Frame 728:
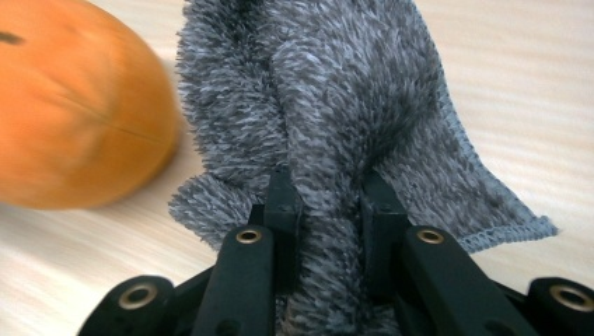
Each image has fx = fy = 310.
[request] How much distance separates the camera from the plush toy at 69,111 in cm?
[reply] 13.7
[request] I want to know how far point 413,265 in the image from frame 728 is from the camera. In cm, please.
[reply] 6.4
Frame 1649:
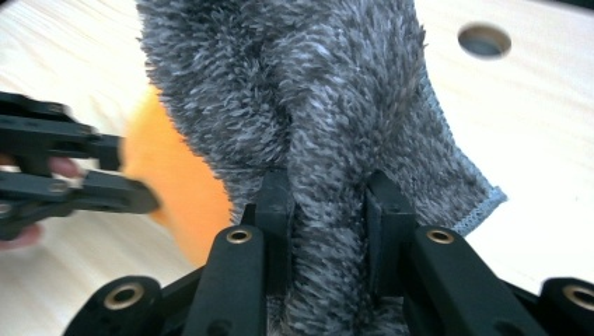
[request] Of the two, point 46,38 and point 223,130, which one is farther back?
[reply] point 46,38
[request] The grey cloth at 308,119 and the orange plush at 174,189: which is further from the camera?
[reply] orange plush
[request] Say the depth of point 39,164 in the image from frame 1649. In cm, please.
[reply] 17.8
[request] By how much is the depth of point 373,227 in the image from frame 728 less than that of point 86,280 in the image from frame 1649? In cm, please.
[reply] 15.3
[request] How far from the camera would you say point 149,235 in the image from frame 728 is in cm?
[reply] 19.7
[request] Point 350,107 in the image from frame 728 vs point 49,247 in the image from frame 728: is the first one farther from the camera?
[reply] No.
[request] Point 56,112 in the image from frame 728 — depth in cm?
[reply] 13.5
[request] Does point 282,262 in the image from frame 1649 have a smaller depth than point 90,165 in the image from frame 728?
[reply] Yes.
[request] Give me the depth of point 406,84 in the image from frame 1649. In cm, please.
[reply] 8.4
